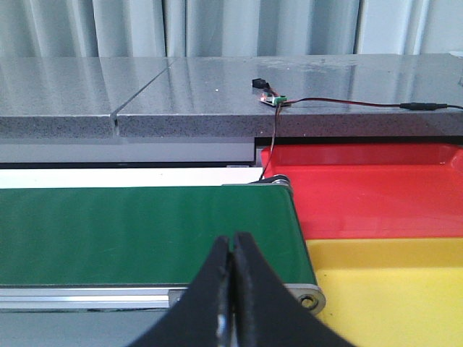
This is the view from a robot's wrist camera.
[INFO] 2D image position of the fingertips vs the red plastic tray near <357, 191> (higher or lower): lower
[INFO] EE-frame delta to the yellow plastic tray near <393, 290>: 0.153 m right, then 0.163 m down, then 0.184 m forward
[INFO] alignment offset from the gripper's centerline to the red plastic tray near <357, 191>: 0.181 m right, then 0.148 m down
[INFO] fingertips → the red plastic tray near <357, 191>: 0.445 m
